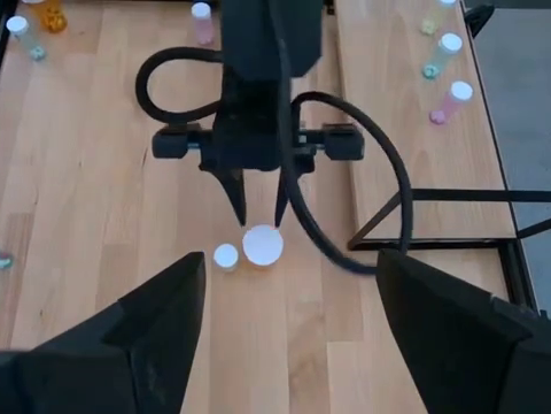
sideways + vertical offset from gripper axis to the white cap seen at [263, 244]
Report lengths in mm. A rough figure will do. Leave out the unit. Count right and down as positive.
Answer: -7, 134
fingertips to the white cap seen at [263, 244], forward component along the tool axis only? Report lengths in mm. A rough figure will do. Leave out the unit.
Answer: 277
